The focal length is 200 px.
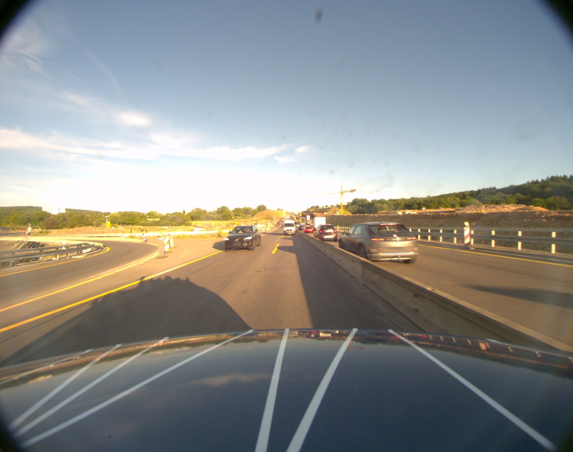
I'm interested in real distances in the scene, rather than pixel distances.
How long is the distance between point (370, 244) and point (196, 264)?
7762 millimetres

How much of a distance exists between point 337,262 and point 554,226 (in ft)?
59.9

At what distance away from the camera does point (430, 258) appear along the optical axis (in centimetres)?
580

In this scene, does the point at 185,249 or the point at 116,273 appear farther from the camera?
the point at 185,249

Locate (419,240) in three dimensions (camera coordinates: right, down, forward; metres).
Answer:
(3.89, 0.35, 5.92)

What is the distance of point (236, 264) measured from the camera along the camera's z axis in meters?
9.37

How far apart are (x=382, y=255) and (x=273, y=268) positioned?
4.05 m

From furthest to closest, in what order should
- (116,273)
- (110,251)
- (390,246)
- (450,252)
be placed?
(110,251), (450,252), (116,273), (390,246)

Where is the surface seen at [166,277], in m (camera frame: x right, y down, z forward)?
(-4.35, 1.79, 7.23)

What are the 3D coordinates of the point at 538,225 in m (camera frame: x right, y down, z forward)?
(18.87, -0.23, 15.13)

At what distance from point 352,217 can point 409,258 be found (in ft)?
206

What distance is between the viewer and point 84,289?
20.2 feet

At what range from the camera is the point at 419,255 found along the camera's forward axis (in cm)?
569

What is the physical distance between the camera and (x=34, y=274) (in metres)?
8.93

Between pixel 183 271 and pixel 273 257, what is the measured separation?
433 centimetres

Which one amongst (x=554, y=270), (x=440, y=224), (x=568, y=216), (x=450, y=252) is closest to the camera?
(x=554, y=270)

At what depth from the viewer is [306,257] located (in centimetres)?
1059

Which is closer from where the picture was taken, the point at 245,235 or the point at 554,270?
the point at 554,270

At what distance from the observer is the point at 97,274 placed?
847cm

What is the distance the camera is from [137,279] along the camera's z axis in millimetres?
7084

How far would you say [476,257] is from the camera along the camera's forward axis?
907cm

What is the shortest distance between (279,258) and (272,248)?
193 inches

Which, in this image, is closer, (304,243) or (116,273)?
(116,273)
